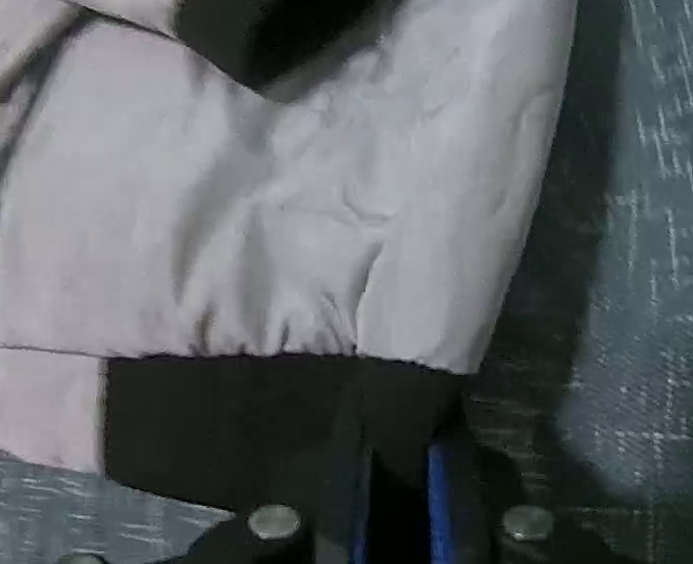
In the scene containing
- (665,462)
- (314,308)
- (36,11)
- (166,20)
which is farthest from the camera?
(36,11)

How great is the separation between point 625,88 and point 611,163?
0.87 inches

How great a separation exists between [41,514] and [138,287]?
10.4 centimetres

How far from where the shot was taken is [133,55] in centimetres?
20.9

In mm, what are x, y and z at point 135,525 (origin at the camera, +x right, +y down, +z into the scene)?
(-68, 78, 182)

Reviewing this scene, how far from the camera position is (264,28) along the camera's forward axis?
16.7cm

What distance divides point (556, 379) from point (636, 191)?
0.049m

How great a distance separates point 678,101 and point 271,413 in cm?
12.6

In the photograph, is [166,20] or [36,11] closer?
[166,20]

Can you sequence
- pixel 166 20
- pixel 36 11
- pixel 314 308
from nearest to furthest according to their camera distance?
pixel 314 308
pixel 166 20
pixel 36 11

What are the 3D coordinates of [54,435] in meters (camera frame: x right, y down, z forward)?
(-0.101, 0.054, 0.196)

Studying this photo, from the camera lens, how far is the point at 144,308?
0.562 ft

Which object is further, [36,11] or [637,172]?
[36,11]

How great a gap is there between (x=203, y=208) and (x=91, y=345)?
0.057 metres

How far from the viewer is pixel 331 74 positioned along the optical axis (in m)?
0.173

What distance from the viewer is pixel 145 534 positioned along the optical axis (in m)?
0.179

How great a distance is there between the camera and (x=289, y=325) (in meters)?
0.156

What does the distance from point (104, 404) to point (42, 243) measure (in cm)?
6.1

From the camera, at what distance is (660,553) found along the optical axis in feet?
0.391

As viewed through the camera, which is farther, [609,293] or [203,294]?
[203,294]

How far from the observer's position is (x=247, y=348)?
0.517 feet

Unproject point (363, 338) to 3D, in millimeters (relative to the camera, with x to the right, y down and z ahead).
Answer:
(4, 12, 136)

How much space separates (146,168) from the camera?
0.183 metres
